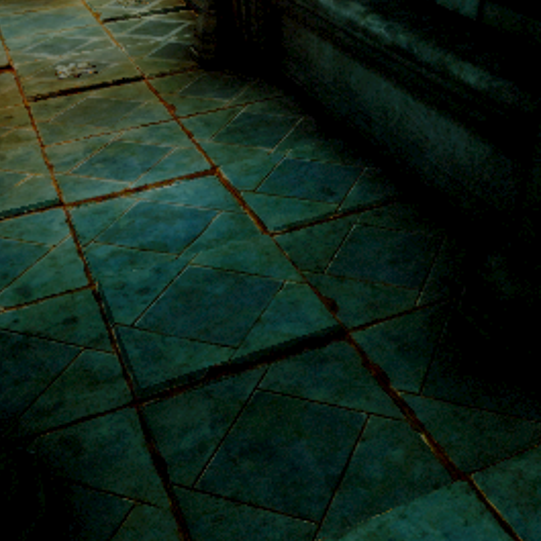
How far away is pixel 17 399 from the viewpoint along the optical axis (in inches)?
110

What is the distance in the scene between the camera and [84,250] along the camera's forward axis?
3745mm

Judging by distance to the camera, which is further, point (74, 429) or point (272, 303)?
point (272, 303)

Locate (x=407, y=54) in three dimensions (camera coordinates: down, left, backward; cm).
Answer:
(-118, -76, -373)

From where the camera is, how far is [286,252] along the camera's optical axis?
357cm

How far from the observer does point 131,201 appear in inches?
164

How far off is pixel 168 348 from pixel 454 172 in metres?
2.01

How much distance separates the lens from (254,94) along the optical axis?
5388mm

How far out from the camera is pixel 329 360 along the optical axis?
291 cm

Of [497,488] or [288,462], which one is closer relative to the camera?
[497,488]

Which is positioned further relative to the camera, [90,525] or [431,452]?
[431,452]

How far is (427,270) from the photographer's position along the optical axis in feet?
11.1

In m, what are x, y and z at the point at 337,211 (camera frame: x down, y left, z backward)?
(-0.33, -0.39, -3.84)

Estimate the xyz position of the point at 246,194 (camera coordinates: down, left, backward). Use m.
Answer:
(-0.44, 0.15, -4.04)

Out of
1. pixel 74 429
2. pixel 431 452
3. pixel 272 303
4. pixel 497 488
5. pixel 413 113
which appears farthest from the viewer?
pixel 413 113

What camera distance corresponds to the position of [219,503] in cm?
234

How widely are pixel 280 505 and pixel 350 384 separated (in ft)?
2.19

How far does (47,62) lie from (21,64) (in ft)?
0.78

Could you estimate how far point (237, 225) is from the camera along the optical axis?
387cm

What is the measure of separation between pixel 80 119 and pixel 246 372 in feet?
10.2

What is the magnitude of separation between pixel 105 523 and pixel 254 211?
2122 mm

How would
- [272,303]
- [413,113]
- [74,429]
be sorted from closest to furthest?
1. [74,429]
2. [272,303]
3. [413,113]

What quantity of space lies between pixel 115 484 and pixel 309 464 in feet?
2.41
